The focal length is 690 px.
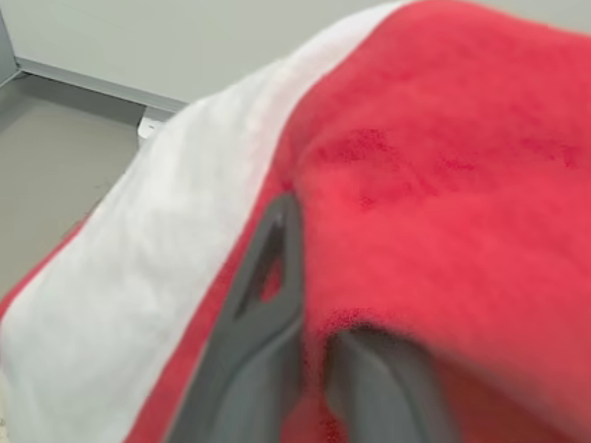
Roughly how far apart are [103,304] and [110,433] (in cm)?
2.1

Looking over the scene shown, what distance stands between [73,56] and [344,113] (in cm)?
79.3

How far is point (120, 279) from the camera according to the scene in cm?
11.0

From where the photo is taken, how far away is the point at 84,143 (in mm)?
859

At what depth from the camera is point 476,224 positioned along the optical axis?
0.08m

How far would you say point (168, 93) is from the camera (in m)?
0.79

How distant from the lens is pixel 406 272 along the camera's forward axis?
7.8 cm

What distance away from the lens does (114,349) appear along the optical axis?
110mm

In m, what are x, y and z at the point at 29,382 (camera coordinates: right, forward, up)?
(-0.044, 0.117, -0.027)

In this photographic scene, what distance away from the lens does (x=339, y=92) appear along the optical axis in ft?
0.30

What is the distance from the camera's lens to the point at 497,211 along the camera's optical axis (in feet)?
0.27

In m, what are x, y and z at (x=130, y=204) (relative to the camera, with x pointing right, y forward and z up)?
(-0.027, 0.113, 0.003)

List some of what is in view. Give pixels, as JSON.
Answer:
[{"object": "cloth", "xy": [520, 242]}]
